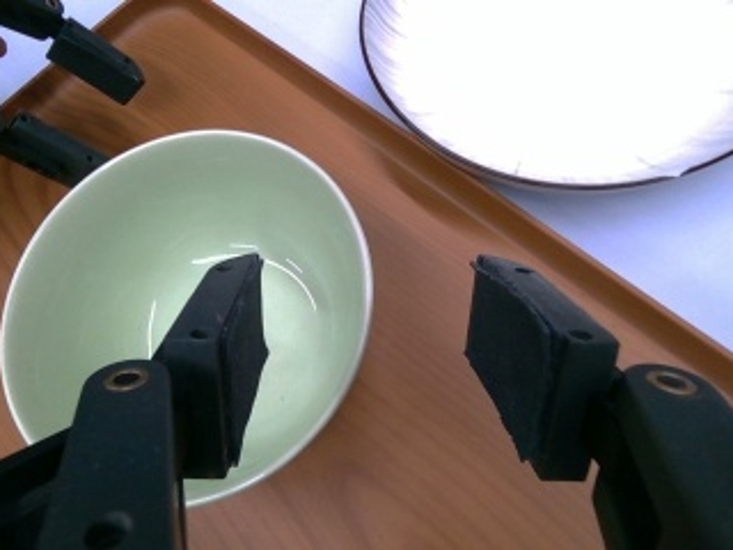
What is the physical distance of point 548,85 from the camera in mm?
233

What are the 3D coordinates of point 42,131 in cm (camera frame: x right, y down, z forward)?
(-12.7, -5.6, 18.4)

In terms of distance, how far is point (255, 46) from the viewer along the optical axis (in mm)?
261

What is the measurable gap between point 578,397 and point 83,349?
16.8cm

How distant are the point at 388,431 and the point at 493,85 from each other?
0.16m

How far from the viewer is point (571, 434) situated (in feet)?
0.26

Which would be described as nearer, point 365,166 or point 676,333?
point 676,333

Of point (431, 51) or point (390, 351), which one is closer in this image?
point (390, 351)

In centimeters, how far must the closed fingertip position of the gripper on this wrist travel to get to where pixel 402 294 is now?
9.7

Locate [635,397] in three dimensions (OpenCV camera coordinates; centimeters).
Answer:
(3.5, 1.6, 6.8)

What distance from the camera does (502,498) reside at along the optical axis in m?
0.18

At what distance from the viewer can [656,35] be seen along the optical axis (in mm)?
236

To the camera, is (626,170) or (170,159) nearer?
(170,159)

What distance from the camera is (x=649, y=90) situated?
22.6 centimetres

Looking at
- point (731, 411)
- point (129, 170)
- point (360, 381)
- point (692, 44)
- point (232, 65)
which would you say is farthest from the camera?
point (232, 65)

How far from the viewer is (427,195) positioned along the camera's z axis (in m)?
0.22

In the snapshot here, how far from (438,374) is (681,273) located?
10.2 cm

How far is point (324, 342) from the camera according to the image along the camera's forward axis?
0.646 feet

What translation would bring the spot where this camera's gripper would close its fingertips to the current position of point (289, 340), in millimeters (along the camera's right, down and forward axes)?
(-31, 20, 87)

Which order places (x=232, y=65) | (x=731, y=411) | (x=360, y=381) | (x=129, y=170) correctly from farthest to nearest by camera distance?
(x=232, y=65) → (x=360, y=381) → (x=129, y=170) → (x=731, y=411)

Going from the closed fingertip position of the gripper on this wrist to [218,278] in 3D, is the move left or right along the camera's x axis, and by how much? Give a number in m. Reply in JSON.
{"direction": "left", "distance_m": 0.027}

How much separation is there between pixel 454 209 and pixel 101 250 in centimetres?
14.4

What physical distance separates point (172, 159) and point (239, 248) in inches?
1.91

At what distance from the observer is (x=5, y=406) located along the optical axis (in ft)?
0.69

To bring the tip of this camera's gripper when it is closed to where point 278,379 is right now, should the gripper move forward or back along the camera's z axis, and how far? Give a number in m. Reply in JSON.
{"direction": "forward", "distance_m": 0.083}

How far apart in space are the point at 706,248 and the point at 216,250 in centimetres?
19.6

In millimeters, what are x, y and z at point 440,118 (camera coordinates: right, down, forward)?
(33, -71, 230)
